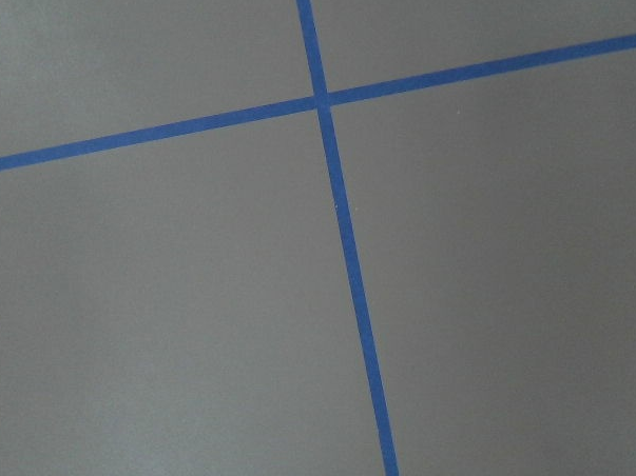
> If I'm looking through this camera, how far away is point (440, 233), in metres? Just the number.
0.358
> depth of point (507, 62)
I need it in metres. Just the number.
0.347
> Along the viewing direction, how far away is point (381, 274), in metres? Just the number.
0.363
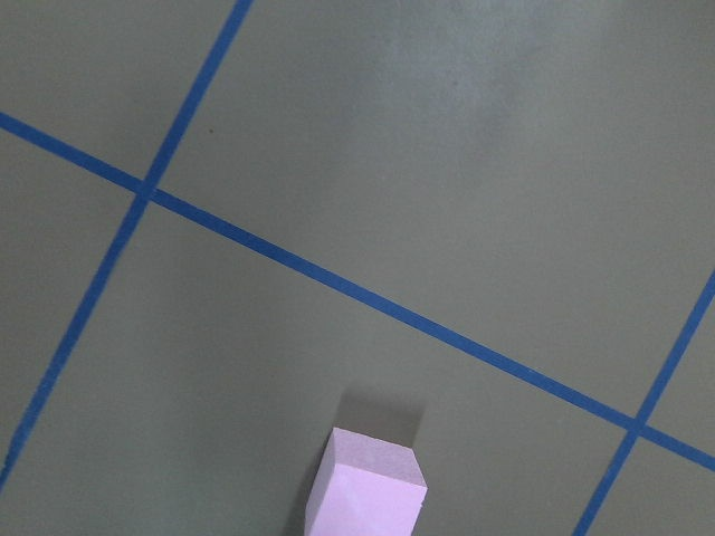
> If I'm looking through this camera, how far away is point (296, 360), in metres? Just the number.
0.363
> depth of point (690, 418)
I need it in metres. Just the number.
0.387
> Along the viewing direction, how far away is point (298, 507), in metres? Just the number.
0.372
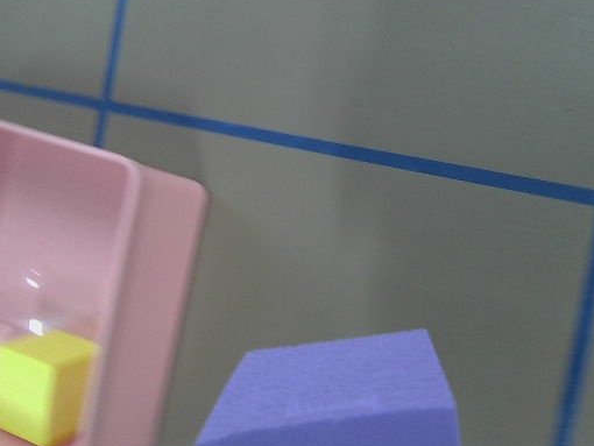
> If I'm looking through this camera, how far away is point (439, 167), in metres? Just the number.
0.357
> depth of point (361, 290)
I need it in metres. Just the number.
0.374
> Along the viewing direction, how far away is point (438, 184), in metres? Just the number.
0.357
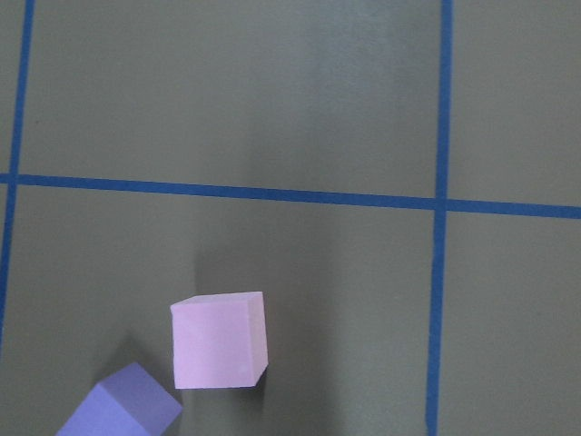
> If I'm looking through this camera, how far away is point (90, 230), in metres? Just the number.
0.393
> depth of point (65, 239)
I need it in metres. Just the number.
0.396
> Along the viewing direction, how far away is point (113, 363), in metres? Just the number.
0.385
